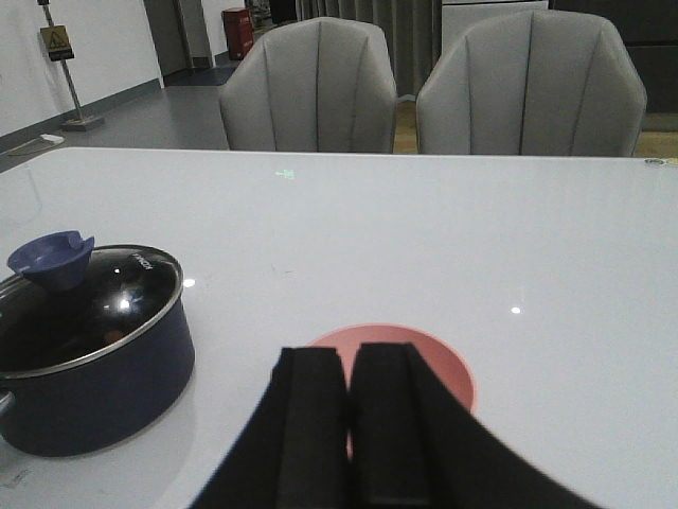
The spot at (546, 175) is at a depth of 78.3 cm.
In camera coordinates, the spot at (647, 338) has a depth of 46.0 cm.
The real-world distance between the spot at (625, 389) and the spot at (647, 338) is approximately 7.4 cm.
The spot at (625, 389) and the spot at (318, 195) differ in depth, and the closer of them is the spot at (625, 389).
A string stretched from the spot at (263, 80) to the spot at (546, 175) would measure 85.3 cm.
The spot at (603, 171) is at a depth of 78.0 cm.
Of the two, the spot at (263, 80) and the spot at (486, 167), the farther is the spot at (263, 80).
